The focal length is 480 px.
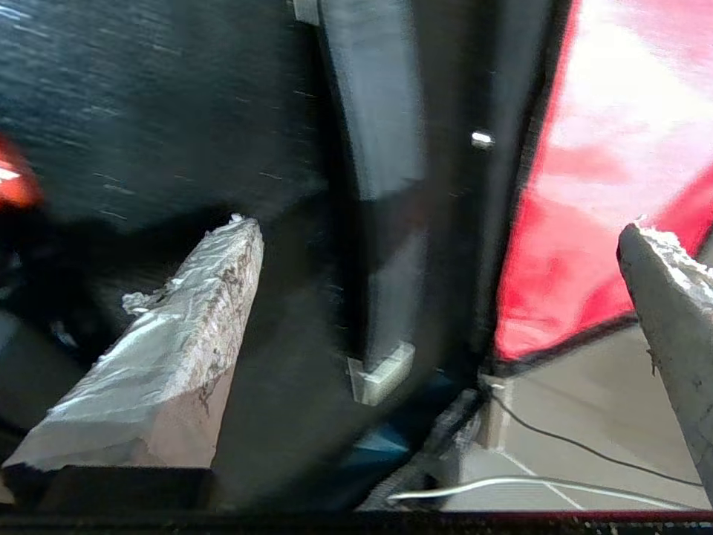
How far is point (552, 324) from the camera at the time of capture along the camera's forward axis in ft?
1.02

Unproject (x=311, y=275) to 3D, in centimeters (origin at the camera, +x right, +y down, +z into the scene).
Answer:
(-1.6, 0.3, 17.7)

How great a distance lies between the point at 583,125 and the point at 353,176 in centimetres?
14.0

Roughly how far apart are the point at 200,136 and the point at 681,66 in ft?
0.76

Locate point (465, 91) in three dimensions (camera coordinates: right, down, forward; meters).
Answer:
(0.045, -0.073, 0.194)

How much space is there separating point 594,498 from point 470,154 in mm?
650

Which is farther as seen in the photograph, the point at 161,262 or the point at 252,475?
the point at 252,475

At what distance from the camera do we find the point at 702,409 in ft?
0.27

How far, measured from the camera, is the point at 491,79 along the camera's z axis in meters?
0.20

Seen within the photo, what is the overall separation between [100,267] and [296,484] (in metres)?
0.16

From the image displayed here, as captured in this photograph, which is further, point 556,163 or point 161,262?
point 556,163

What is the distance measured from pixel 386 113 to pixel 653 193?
201 mm

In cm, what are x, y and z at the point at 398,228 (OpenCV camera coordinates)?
(1.7, -1.5, 18.5)

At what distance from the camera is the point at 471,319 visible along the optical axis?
11.44 inches

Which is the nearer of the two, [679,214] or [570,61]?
[570,61]

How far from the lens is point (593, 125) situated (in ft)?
0.76

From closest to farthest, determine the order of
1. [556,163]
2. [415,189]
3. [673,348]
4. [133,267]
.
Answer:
[673,348] → [133,267] → [415,189] → [556,163]

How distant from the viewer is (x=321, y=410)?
223mm

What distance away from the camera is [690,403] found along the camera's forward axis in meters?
0.09

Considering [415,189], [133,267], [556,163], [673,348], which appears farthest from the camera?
[556,163]

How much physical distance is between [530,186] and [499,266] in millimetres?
50

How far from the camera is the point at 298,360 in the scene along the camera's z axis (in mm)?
195

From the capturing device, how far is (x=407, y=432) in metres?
0.28
